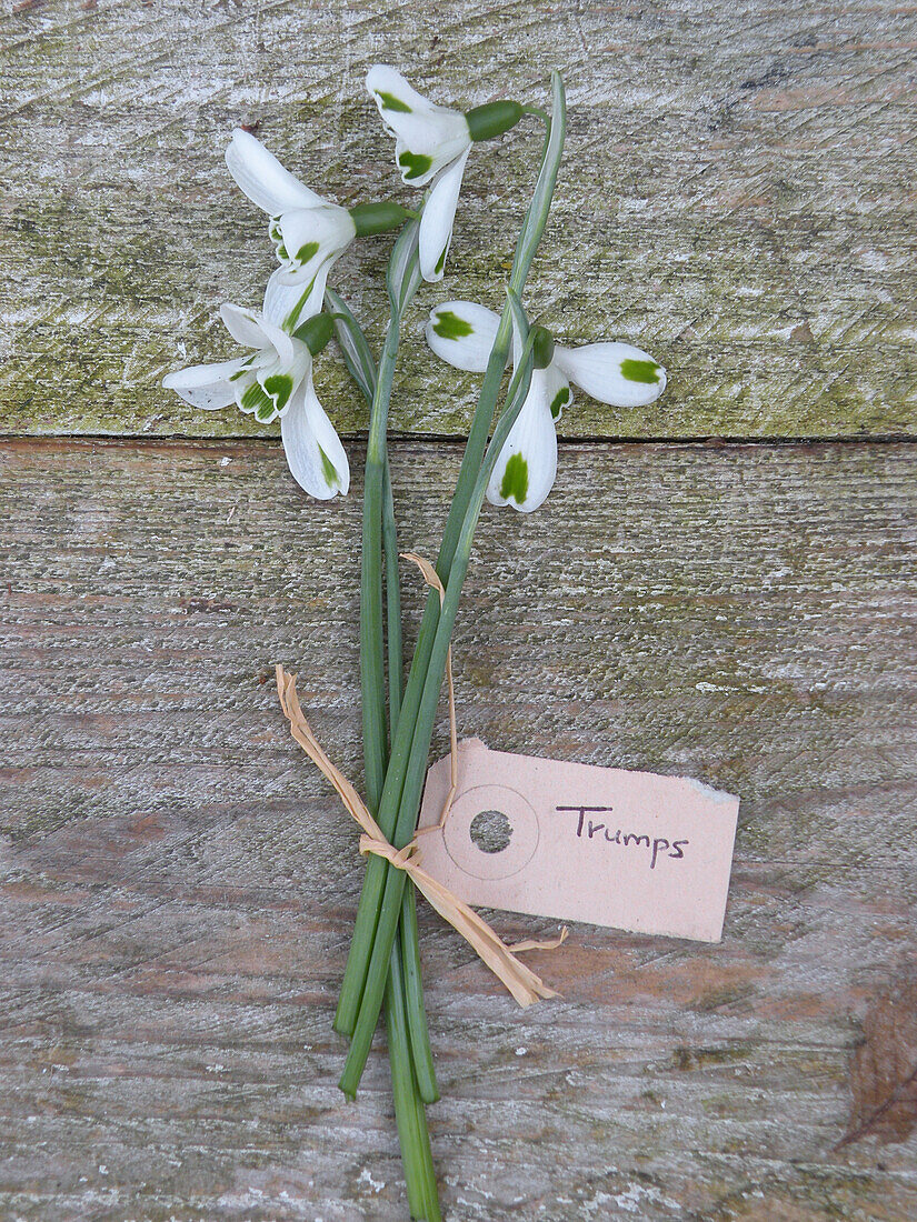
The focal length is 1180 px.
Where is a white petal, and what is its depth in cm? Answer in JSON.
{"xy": [527, 452], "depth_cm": 22.2}
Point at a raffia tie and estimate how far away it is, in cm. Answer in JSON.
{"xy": [414, 869], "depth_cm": 22.1}
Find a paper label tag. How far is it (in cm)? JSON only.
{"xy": [582, 843], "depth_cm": 23.7}
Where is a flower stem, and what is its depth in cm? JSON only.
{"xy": [431, 600], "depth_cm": 22.4}
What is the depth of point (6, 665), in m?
0.239
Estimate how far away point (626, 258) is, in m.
0.242
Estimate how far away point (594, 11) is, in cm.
24.2
